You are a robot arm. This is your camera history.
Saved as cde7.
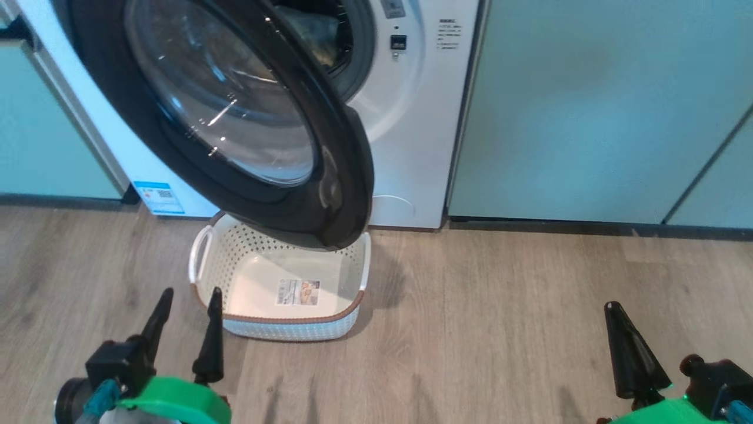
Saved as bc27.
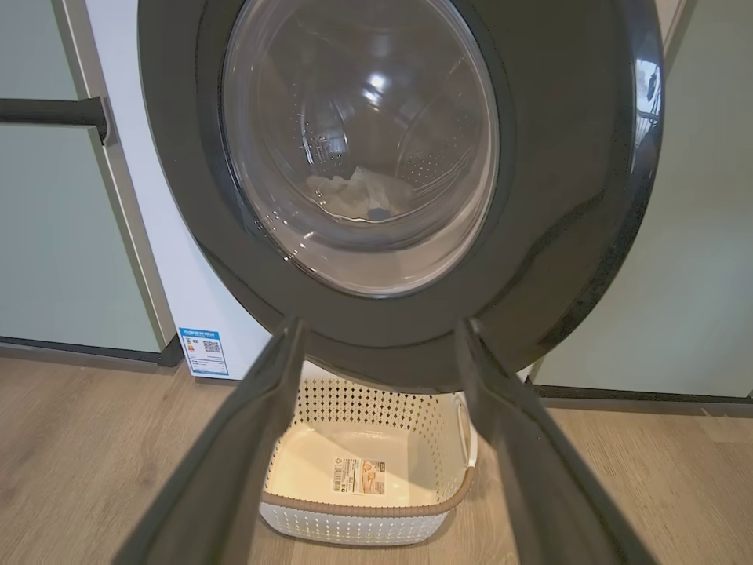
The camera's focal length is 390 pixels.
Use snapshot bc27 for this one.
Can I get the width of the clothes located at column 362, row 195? 6.9 cm
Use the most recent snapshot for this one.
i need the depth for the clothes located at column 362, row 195 49.5 cm
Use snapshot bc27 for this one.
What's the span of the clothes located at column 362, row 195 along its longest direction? 13.1 cm
